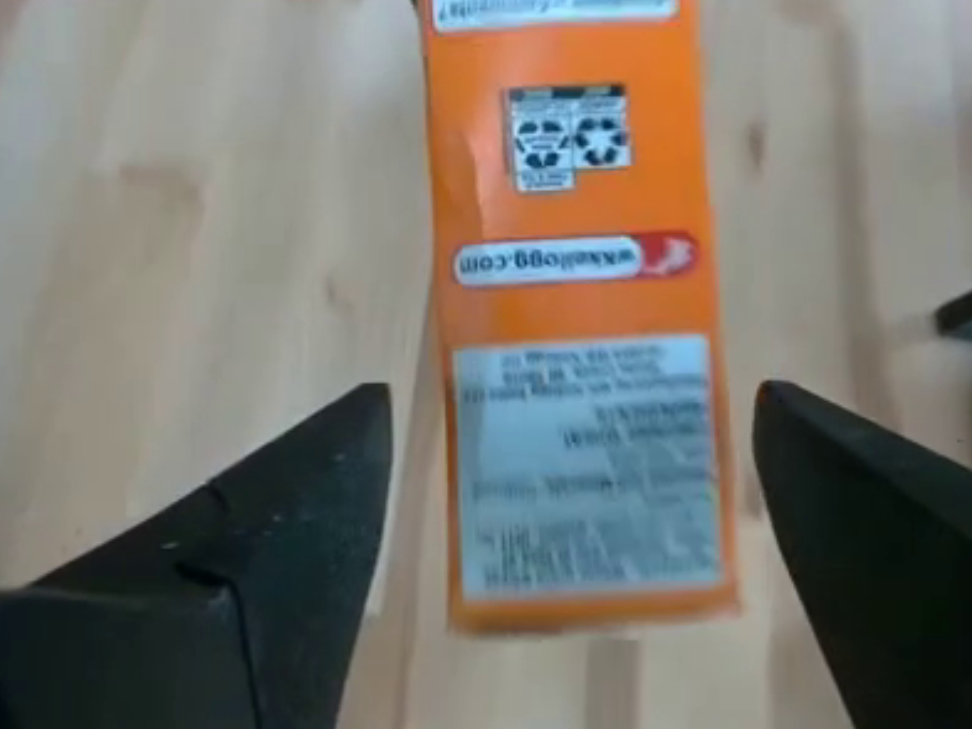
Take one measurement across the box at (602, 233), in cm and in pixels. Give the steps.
Actual size ≈ 4.0 cm
Edges: (434, 243), (710, 228)
Size in pixels = sqrt((710 - 434)^2 + (243 - 228)^2) = 276 px
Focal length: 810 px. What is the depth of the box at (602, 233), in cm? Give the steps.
Distance from the camera = focal length * actual size / size in pixels = 810 * 4.0 / 276 = 11.7 cm
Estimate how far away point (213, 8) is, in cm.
33.0
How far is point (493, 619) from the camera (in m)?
0.109
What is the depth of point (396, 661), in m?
0.258
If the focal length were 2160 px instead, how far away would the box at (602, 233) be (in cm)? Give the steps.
Distance from the camera = focal length * actual size / size in pixels = 2160 * 4.0 / 276 = 31.3 cm
